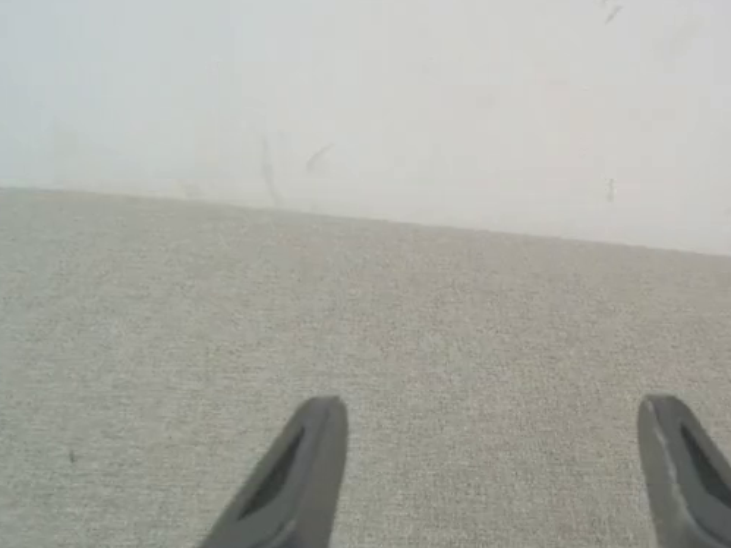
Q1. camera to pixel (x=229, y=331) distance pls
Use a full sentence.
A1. Along the camera's viewing axis, pixel (x=229, y=331) is 33.9cm out.

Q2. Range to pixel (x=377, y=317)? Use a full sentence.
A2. Along the camera's viewing axis, pixel (x=377, y=317) is 35.3cm out.

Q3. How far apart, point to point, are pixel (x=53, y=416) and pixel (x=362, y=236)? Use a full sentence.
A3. A string stretched from pixel (x=53, y=416) to pixel (x=362, y=236) would measure 20.9cm.

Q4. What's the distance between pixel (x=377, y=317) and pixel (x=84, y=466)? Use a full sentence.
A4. A string stretched from pixel (x=377, y=317) to pixel (x=84, y=466) would measure 14.1cm.

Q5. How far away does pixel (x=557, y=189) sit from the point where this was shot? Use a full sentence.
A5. Pixel (x=557, y=189) is at a depth of 57.0cm.

